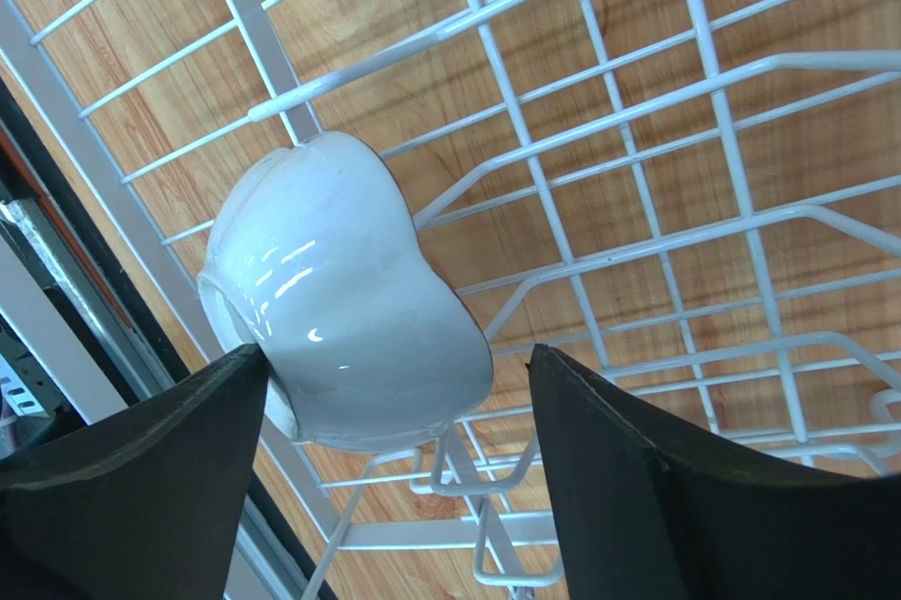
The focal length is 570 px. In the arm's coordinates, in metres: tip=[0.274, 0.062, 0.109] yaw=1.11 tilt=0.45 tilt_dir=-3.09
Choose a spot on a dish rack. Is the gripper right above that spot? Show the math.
Dish rack: at (486, 528)
Where the gripper would land: (395, 360)
Offset right in the picture ~ 0.026 m
Offset up in the picture ~ -0.077 m
Picture right, in the arm's axes = (cos(yaw), sin(yaw)) = (cos(1.11), sin(1.11)) = (0.445, 0.896)
Picture up, in the arm's axes = (-sin(yaw), cos(yaw)) = (-0.896, 0.445)
Move = offset right * picture right + offset up * picture up = 0.026 * (0.445, 0.896) + (-0.077) * (-0.896, 0.445) = (0.081, -0.011) m
New position = tip + move = (0.274, 0.062) + (0.081, -0.011) = (0.355, 0.051) m
Length of the move = sqrt(0.081**2 + (-0.011)**2) = 0.082 m
Lined up (within 0.02 m)? 0.082 >= 0.02, so no
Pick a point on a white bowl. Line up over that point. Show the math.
White bowl: at (323, 290)
Where the gripper would land: (395, 360)
Offset right in the picture ~ -0.013 m
Offset up in the picture ~ 0.026 m
Picture right, in the arm's axes = (cos(yaw), sin(yaw)) = (cos(1.11), sin(1.11)) = (0.445, 0.896)
Picture up, in the arm's axes = (-sin(yaw), cos(yaw)) = (-0.896, 0.445)
Move = offset right * picture right + offset up * picture up = -0.013 * (0.445, 0.896) + 0.026 * (-0.896, 0.445) = (-0.029, 0.000) m
New position = tip + move = (0.274, 0.062) + (-0.029, 0.000) = (0.245, 0.062) m
Length of the move = sqrt((-0.029)**2 + 0.000**2) = 0.029 m
Lined up to begin with (within 0.02 m)? 0.029 >= 0.02, so no
